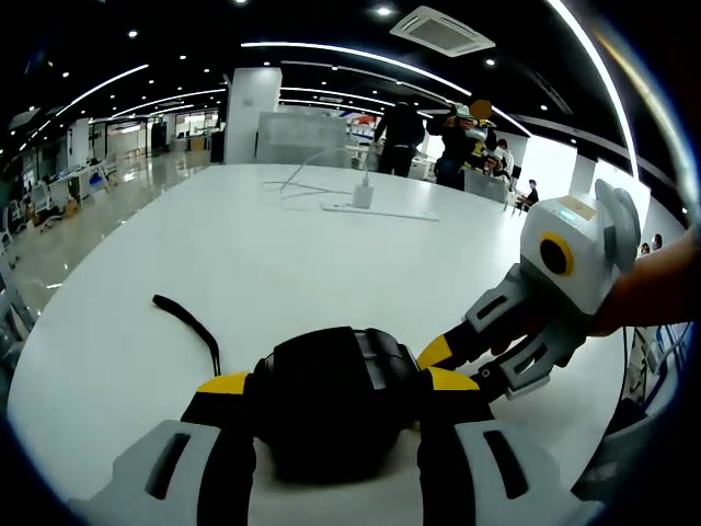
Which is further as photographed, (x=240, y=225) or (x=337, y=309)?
(x=240, y=225)

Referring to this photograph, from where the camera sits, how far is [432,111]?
519.5cm

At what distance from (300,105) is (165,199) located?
635.1 cm

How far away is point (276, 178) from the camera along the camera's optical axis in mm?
717

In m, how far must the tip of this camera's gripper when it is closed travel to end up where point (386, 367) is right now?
0.036

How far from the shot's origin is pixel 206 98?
376.2 centimetres

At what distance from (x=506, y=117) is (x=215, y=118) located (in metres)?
7.148

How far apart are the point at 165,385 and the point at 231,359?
65 mm

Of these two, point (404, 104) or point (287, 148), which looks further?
point (404, 104)

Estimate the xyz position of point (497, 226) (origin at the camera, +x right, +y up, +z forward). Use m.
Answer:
(0.550, 0.146, 0.698)

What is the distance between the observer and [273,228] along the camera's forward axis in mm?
381

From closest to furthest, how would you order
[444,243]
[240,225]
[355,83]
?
1. [240,225]
2. [444,243]
3. [355,83]

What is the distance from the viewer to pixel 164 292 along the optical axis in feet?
0.686

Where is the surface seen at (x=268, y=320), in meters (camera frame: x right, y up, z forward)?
(-0.074, -0.052, 0.211)

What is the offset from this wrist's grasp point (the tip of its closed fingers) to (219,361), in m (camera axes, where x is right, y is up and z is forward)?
(-0.108, -0.020, 0.045)

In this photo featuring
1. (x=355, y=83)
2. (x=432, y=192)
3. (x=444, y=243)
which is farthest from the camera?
(x=355, y=83)

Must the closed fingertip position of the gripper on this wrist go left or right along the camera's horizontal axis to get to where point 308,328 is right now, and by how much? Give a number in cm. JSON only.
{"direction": "left", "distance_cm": 3.9}

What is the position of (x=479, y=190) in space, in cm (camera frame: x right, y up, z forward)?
(86.5, 49.6, 126.2)

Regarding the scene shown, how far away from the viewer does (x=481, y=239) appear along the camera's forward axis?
519 millimetres

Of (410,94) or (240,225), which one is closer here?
(240,225)

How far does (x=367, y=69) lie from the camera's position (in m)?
3.498

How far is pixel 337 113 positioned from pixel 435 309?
6.468 meters

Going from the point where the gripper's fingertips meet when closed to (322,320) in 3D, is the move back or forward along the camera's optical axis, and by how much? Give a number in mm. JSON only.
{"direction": "forward", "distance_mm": 107}

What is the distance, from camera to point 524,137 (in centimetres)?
410.7

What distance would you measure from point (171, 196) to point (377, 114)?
6.293 meters

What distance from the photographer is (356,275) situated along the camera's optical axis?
11.74 inches

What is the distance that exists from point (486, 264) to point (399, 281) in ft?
0.750
